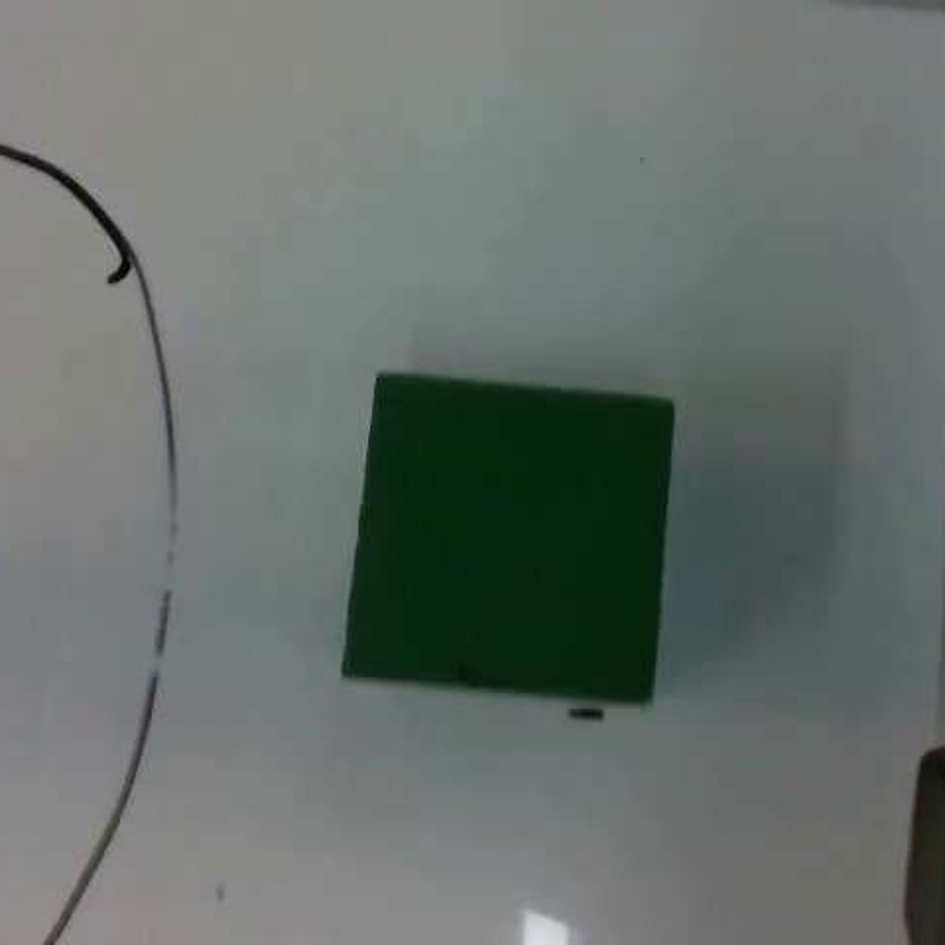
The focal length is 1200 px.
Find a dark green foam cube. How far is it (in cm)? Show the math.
Position in the image: (508, 569)
Opposite edges: (360, 524), (662, 552)
Apparent size = sqrt((662 - 360)**2 + (552 - 524)**2) = 303 px
True size ~ 4.9 cm
Depth = focal length * true size / apparent size = 1200 * 4.9 / 303 = 19.4 cm
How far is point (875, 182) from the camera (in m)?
0.261
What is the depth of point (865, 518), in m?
0.247
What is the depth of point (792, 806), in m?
0.235
